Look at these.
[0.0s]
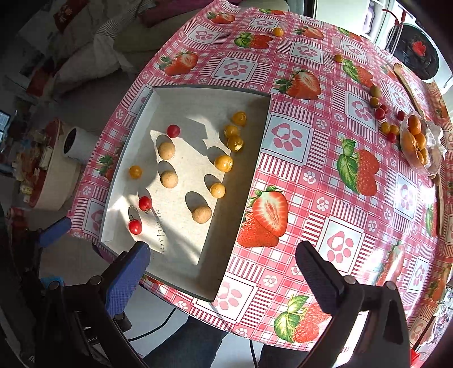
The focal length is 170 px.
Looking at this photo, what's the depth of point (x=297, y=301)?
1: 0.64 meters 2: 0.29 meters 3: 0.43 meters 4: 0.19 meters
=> 4
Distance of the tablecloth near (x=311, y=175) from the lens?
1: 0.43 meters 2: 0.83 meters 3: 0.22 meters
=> 3
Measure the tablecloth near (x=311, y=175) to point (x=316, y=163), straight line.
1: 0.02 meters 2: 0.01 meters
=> 1
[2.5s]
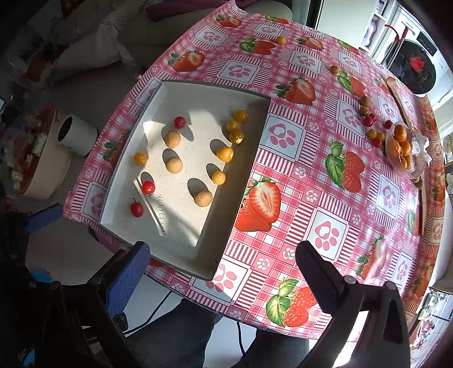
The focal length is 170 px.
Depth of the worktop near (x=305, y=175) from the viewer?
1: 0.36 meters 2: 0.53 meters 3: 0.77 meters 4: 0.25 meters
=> 4
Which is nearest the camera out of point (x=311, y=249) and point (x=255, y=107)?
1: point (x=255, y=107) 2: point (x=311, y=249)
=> 2
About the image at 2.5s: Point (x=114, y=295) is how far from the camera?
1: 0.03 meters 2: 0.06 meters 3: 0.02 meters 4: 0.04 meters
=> 2
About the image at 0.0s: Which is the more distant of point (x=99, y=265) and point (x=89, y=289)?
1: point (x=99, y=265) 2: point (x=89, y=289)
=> 1
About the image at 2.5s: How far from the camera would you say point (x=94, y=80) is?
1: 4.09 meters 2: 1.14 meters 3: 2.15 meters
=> 2
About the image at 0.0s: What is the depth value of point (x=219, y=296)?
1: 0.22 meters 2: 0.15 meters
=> 1
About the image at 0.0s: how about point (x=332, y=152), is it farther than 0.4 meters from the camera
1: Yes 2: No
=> 2
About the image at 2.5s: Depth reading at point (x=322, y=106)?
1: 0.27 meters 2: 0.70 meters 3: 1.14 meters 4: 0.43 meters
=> 1
